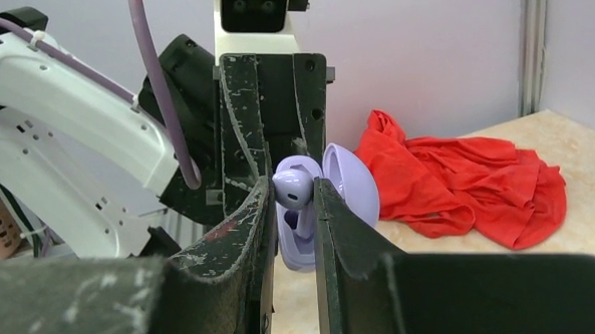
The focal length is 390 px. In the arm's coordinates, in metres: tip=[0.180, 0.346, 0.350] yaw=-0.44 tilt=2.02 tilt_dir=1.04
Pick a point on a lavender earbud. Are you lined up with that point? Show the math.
Lavender earbud: at (293, 184)
Spot straight below the gripper: (300, 185)
Offset right in the image ≈ -0.002 m
Offset up in the image ≈ -0.008 m
Image right, in the arm's axes = (cos(yaw), sin(yaw)) = (cos(-0.44), sin(-0.44)) = (0.905, -0.426)
Image up, in the arm's axes = (-sin(yaw), cos(yaw)) = (0.426, 0.905)
Move = offset right × image right + offset up × image up = -0.002 × (0.905, -0.426) + (-0.008) × (0.426, 0.905) = (-0.005, -0.006) m
New position = tip + move = (0.180, 0.346) + (-0.005, -0.006) = (0.175, 0.340) m
Distance to move = √((-0.005)² + (-0.006)²) = 0.008 m
Lined up (within 0.02 m)? 0.008 < 0.02, so yes
